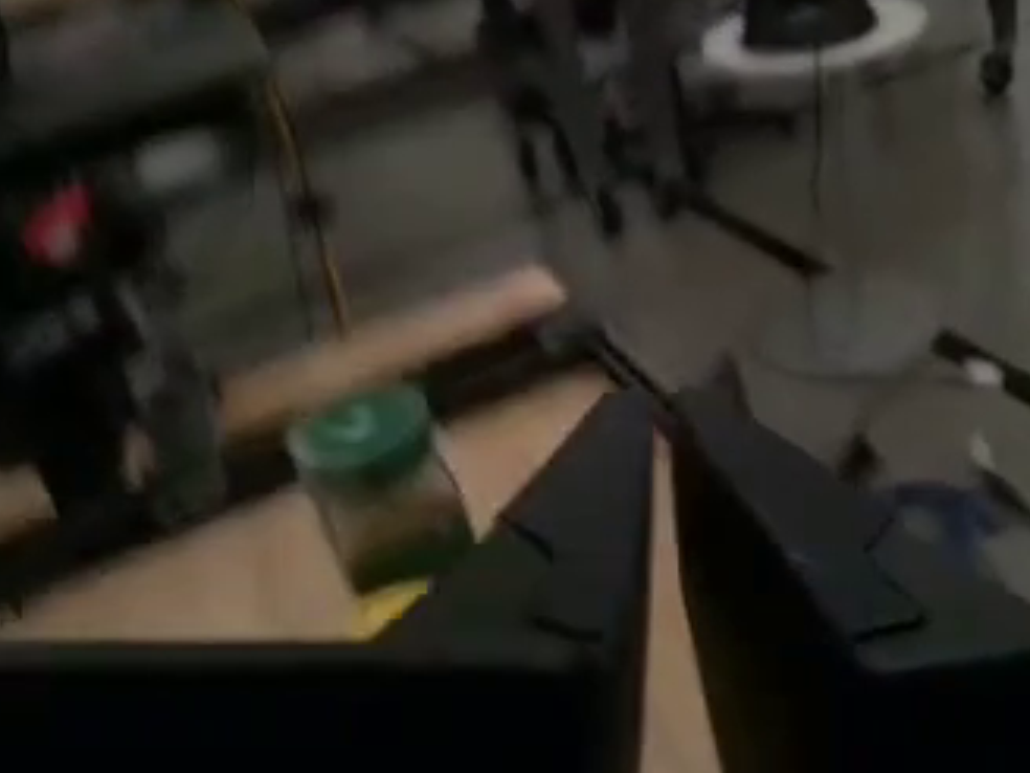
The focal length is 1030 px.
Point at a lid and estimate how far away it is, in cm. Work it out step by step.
Location: (359, 441)
Edge pixels: (298, 464), (429, 420)
Size in the image = √((429 − 298)² + (464 − 420)²) = 138 px
Physical size ≈ 4.2 cm
Distance from the camera = focal length × physical size ÷ size in the image = 1030 × 4.2 ÷ 138 = 31.3 cm
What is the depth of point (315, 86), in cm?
320.9
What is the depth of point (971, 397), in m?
1.82
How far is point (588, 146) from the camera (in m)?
2.70
